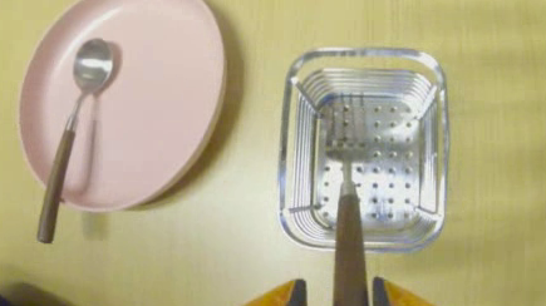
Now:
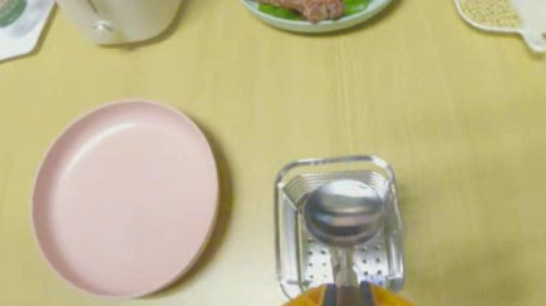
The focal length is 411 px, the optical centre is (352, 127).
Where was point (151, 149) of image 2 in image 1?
[154, 32]
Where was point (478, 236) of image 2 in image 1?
[526, 164]
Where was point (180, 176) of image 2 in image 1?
[184, 62]
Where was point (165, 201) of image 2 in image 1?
[164, 96]
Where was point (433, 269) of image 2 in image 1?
[470, 200]
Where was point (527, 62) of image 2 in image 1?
out of view
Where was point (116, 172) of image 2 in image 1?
[113, 64]
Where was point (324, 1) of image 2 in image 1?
out of view
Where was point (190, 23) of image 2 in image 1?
out of view
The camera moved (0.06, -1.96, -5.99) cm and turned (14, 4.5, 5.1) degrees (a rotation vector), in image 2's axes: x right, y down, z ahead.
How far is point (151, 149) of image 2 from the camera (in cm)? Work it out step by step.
Match in image 1: (154, 32)
Lens distortion: too large to triangulate
Depth by eye ≈ 37.2 cm
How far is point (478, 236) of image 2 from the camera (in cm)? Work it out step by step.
Match in image 1: (526, 164)
Lens distortion: too large to triangulate
Depth by eye ≈ 33.9 cm
